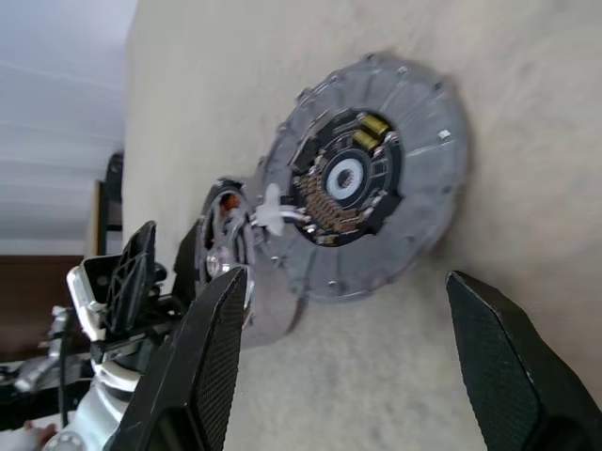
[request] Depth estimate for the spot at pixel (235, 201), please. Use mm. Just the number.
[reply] 218
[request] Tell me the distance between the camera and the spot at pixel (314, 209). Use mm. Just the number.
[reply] 150
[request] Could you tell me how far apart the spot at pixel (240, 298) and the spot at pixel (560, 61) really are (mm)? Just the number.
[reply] 103
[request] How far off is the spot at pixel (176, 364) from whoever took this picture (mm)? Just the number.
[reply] 68
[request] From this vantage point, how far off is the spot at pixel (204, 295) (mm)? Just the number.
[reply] 89
